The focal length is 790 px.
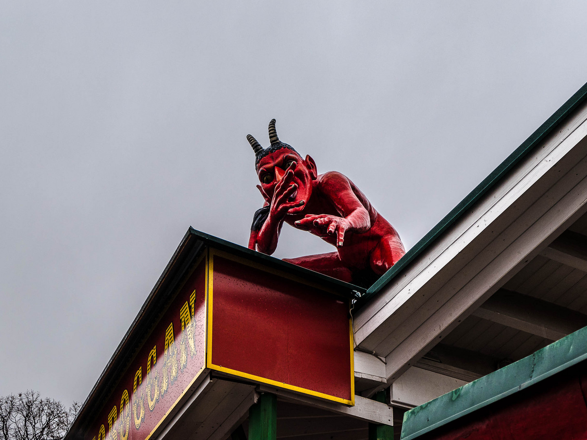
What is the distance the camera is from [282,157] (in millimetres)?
7816

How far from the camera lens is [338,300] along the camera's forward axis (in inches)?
244

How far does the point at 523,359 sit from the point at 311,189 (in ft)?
16.0

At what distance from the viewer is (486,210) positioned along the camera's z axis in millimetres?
5314

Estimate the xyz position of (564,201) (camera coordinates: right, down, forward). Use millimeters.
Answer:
(1751, -120, 5102)

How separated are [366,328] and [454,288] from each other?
78cm

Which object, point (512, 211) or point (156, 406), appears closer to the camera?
point (512, 211)

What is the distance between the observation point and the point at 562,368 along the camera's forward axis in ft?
8.38

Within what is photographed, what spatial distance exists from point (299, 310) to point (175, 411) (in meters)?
1.20

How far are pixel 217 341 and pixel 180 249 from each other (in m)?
0.83

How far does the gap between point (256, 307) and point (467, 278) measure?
5.00 feet

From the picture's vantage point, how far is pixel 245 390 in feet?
18.4

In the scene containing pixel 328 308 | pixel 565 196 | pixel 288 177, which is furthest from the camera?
pixel 288 177

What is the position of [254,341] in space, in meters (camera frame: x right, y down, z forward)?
(-0.28, 0.86, 5.58)

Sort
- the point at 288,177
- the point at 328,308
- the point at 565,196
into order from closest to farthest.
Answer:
the point at 565,196, the point at 328,308, the point at 288,177

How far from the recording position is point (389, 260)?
24.3 feet

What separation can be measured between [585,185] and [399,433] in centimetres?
348

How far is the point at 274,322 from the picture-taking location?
576 centimetres

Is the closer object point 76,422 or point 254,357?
point 254,357

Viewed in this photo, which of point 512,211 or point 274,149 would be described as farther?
point 274,149

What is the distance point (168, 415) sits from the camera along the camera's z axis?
598cm

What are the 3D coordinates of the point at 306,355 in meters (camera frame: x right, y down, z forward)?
(0.10, 0.99, 5.78)

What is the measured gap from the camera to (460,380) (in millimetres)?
6431
